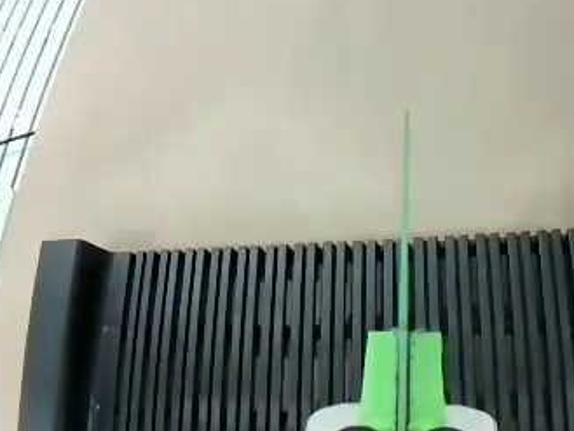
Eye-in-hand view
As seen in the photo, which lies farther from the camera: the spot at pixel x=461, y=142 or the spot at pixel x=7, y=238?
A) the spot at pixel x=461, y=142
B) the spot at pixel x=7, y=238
B
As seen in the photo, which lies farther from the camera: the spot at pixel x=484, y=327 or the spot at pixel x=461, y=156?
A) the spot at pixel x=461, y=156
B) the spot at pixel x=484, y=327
A
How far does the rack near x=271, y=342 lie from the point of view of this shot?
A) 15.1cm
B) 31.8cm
B
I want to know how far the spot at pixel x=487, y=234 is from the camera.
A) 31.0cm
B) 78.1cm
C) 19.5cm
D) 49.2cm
A
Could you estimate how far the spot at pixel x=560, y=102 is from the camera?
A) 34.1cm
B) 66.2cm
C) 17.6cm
A
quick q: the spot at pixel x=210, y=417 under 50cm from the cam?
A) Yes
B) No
A
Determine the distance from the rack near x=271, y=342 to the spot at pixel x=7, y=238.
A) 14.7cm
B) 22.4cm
B
